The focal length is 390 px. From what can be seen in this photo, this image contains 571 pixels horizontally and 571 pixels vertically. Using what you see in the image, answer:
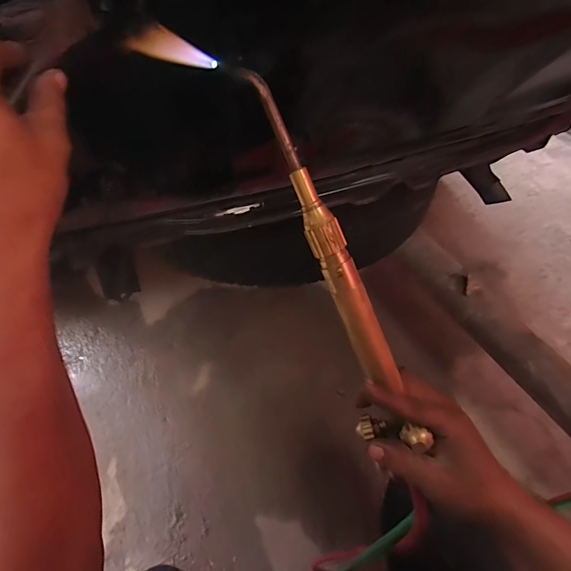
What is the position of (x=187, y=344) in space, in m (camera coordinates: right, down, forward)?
(-0.293, 0.175, 1.165)

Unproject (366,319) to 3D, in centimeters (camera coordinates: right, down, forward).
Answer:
(6.6, 2.8, 31.5)

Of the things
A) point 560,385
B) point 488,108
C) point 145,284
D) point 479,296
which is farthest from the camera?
point 145,284

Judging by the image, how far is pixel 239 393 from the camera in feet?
3.421

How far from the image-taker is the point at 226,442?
977 mm

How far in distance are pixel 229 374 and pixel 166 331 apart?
26.2 cm

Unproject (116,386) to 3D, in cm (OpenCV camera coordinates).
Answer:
(-46.4, 27.8, 107.5)

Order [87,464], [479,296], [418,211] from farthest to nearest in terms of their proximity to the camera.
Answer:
[479,296], [418,211], [87,464]

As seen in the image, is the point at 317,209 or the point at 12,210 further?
the point at 317,209

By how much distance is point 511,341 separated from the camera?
93.1cm

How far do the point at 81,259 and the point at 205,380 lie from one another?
69.6 centimetres

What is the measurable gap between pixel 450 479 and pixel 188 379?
88.1 centimetres

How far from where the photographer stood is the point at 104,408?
1.046m

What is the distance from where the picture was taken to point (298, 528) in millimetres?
862

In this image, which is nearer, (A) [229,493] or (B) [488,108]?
(B) [488,108]

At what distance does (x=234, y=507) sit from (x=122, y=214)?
0.751 metres

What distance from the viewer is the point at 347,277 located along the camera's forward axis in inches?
11.95

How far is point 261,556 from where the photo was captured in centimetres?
84.4

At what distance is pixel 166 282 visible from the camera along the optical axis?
4.224 ft

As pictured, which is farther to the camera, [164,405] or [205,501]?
[164,405]

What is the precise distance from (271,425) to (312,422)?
4.26 inches

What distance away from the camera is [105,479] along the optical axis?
93.9 centimetres

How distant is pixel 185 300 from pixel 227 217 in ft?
2.709
